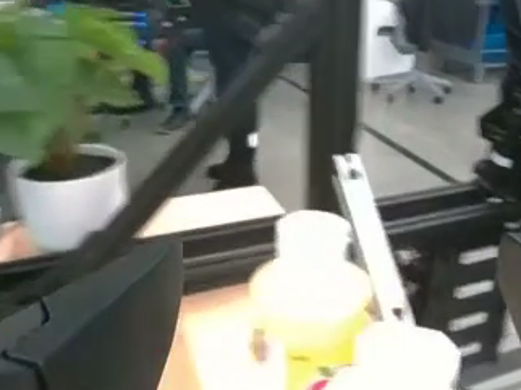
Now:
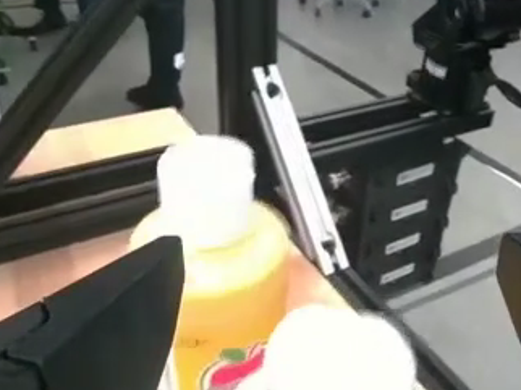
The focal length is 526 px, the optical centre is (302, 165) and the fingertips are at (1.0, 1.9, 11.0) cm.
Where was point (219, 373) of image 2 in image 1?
[315, 386]
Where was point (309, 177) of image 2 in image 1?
[384, 251]
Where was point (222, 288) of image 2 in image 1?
[324, 319]
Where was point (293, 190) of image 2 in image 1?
[368, 261]
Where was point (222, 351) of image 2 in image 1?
[320, 368]
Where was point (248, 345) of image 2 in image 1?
[338, 365]
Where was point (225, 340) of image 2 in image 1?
[323, 359]
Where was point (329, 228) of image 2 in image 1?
[400, 297]
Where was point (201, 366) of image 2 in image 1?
[303, 380]
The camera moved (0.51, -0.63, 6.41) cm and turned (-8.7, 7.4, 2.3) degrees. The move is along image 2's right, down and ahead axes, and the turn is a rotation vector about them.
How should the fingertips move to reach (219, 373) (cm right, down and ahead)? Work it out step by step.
Same point in image 1: (315, 386)
Lens distortion: small
Without the rotation = (315, 386) rotated by (8.7, -7.4, -2.3) degrees = (255, 298)
Disparity in y = 298 - 373 = -75 px
Pixels from centre = 298 - 165 = 133 px
Depth = (focal length * move down - pixels from centre * move ahead) / disparity = (526 * (-0.63) - 133 * 6.41) / (-75) = (-331.38 - 852.53) / (-75) = -1183.91 / (-75) = 15.8 cm
Right of the camera = (x - centre x) * depth / focal length = (219 - 302) * 15.8 / 526 = -2.5 cm
Down from the camera = (y - centre y) * depth / focal length = (373 - 165) * 15.8 / 526 = 6.2 cm
From the fingertips = (right, down, depth) - fingertips = (-2.5, 6.2, 15.8) - (1.0, 1.9, 11.0) = (-3.5, 4.3, 4.8) cm
Is that point where the fingertips would close? no
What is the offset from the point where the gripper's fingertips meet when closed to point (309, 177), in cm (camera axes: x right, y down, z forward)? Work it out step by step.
Same point in image 1: (384, 251)
Lens distortion: small
Without the rotation = (384, 251) rotated by (8.7, -7.4, -2.3) degrees = (316, 168)
Disparity in y = 168 - 177 = -9 px, too small to triangulate
Estimated depth ~ 37.1 cm
Right of the camera = (x - centre x) * depth / focal length = (309 - 302) * 37.1 / 526 = 0.5 cm
Down from the camera = (y - centre y) * depth / focal length = (177 - 165) * 37.1 / 526 = 0.8 cm
From the fingertips = (right, down, depth) - fingertips = (0.5, 0.8, 37.1) - (1.0, 1.9, 11.0) = (-0.5, -1.1, 26.1) cm
Is that point where the fingertips would close? no
